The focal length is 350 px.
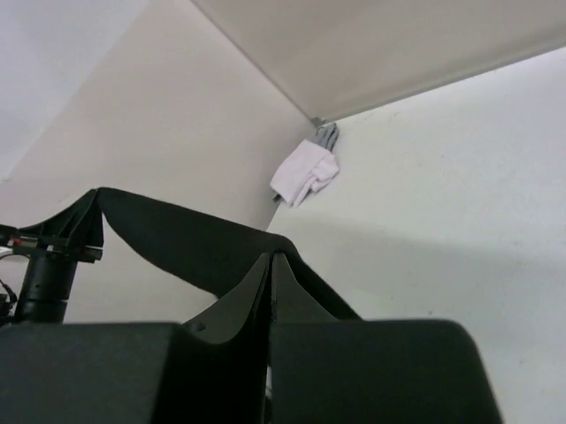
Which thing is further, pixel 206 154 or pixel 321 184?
pixel 206 154

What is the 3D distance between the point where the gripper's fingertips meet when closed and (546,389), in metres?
0.381

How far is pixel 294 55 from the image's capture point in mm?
899

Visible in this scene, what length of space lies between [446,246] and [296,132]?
2.273 ft

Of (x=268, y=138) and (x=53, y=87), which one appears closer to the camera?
(x=53, y=87)

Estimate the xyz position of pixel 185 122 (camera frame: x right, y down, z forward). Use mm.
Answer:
(-255, -239, 893)

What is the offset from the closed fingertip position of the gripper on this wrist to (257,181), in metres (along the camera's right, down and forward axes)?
(-0.073, -0.118, 0.871)

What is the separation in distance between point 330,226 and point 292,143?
1.398 ft

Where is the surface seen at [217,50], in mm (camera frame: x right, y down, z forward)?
(-182, -450, 946)

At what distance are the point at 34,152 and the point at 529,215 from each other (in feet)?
2.879

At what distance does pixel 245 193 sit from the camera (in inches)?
39.21

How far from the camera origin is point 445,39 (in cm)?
67.1

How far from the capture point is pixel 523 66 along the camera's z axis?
23.78 inches

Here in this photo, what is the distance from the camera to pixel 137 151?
82.2 centimetres

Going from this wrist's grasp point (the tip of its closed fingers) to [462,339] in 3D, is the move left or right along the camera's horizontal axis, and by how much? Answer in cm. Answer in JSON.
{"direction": "right", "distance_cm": 2.2}

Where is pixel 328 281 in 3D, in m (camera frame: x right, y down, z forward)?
(0.085, 0.129, 0.677)

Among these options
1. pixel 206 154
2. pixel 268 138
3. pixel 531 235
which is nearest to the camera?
pixel 531 235

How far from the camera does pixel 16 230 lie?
1.598ft

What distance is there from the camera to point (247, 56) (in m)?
0.996

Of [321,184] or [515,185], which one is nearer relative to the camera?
[515,185]

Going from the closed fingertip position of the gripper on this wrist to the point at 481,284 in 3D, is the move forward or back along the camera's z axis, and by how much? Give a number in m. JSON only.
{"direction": "forward", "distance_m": 0.311}

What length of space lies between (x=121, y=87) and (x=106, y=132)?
11.2 centimetres

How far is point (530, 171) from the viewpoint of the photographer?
494 millimetres

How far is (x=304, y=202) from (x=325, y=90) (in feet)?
1.096

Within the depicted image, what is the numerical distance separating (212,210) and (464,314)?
661 mm

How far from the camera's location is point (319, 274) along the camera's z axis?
705 mm

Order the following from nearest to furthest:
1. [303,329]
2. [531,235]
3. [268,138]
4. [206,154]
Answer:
[303,329]
[531,235]
[206,154]
[268,138]
